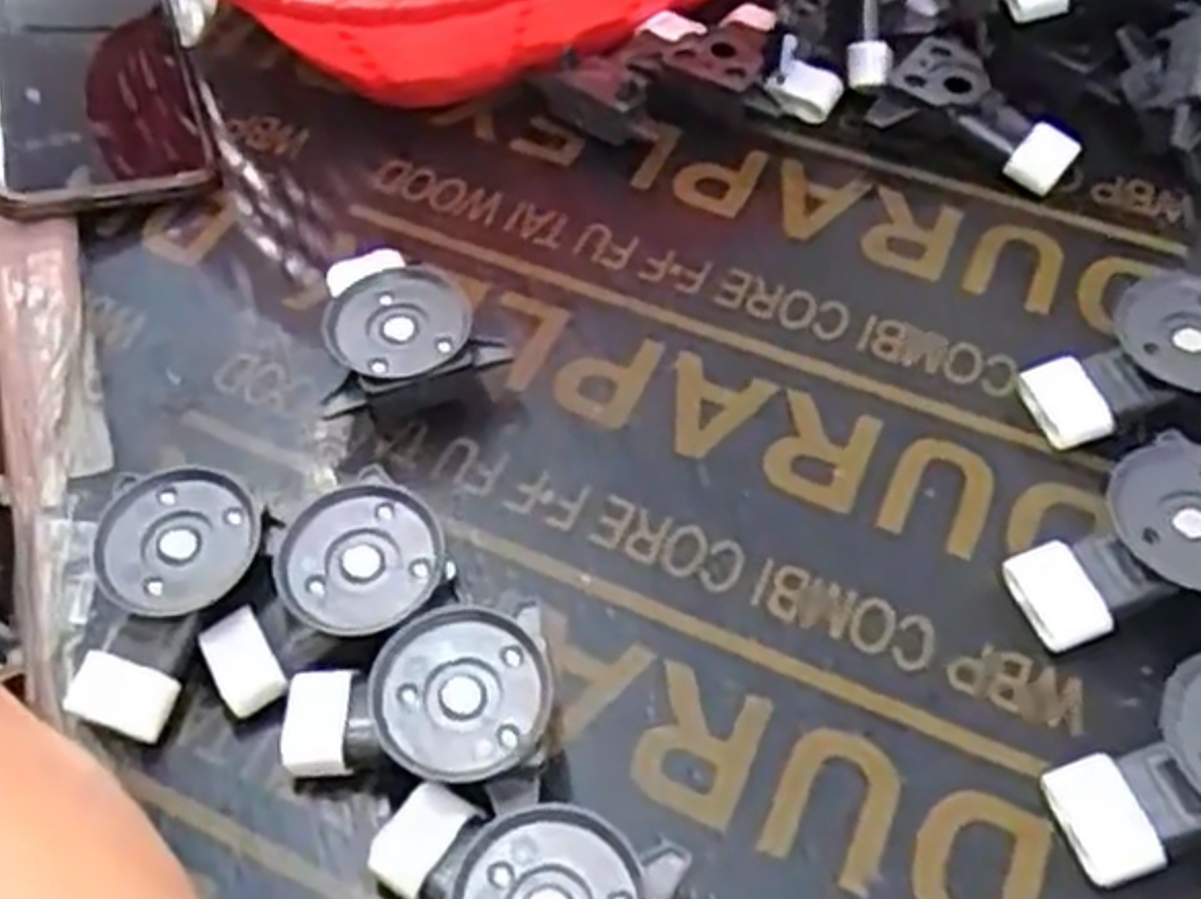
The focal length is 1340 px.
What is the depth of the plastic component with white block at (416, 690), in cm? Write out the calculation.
Opposite edges: (287, 695), (554, 695)
Actual size ≈ 6.6 cm
Apparent size = 554 - 287 = 267 px
Depth = focal length * actual size / apparent size = 1340 * 6.6 / 267 = 33.1 cm
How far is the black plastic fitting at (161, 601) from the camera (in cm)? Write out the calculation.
Opposite edges: (213, 470), (85, 724)
Actual size ≈ 7.5 cm
Apparent size = sqrt((213 - 85)^2 + (724 - 470)^2) = 284 px
Depth = focal length * actual size / apparent size = 1340 * 7.5 / 284 = 35.4 cm
